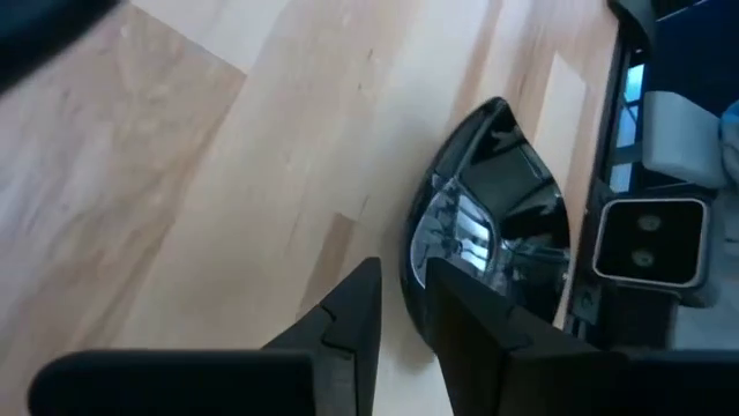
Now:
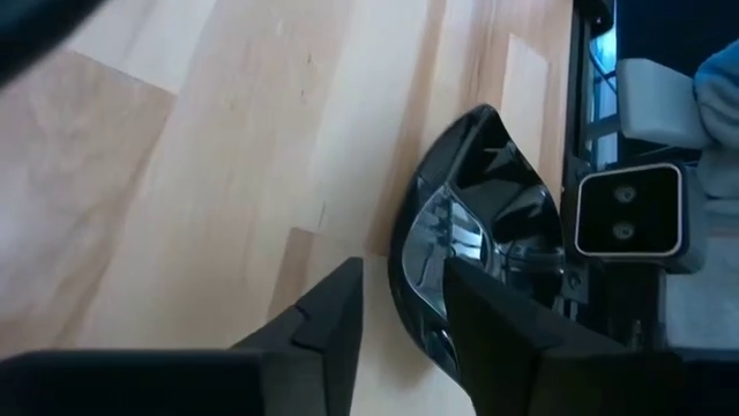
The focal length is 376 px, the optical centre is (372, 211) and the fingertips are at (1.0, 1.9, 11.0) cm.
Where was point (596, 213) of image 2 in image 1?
[617, 238]
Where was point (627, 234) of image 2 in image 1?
[646, 261]
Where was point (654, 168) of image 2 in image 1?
[681, 201]
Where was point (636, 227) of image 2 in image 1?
[656, 256]
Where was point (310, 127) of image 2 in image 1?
[362, 121]
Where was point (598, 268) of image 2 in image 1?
[611, 290]
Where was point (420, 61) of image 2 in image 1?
[470, 67]
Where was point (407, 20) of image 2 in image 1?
[463, 24]
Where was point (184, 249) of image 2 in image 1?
[238, 222]
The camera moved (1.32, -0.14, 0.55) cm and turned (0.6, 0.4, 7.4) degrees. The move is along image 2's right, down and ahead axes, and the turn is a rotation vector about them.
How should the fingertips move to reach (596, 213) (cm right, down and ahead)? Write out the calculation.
In image 1: (617, 238)
Lens distortion: small
Without the rotation = (617, 238) rotated by (-0.6, -0.4, -7.4) degrees = (615, 210)
Disparity in x = 615 − 596 = 19 px
Pixels from centre = 615 − 372 = 243 px
Depth = (focal length × move right − pixels from centre × move ahead) ÷ disparity = (376 × 1.32 − 243 × 0.55) ÷ 19 = (496.32 − 133.65) ÷ 19 = 362.67 ÷ 19 = 19.1 cm
Right of the camera = (x − centre x) × depth ÷ focal length = (596 − 372) × 19.1 ÷ 376 = 11.4 cm
Down from the camera = (y − centre y) × depth ÷ focal length = (213 − 211) × 19.1 ÷ 376 = 0.1 cm
From the fingertips = (right, down, depth) − fingertips = (11.4, 0.1, 19.1) − (1.0, 1.9, 11.0) = (10.4, -1.8, 8.1) cm
Between the fingers? no
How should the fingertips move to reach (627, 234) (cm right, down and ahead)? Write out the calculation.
In image 1: (646, 261)
Lens distortion: small
Without the rotation = (646, 261) rotated by (-0.6, -0.4, -7.4) degrees = (647, 229)
Disparity in x = 647 − 627 = 20 px
Pixels from centre = 647 − 372 = 275 px
Depth = (focal length × move right − pixels from centre × move ahead) ÷ disparity = (376 × 1.32 − 275 × 0.55) ÷ 20 = (496.32 − 151.25) ÷ 20 = 345.07 ÷ 20 = 17.3 cm
Right of the camera ≈ 12.0 cm
Down from the camera ≈ 1.0 cm
From the fingertips = (right, down, depth) − fingertips = (12.0, 1.0, 17.3) − (1.0, 1.9, 11.0) = (11.0, -0.9, 6.3) cm
Between the fingers? no
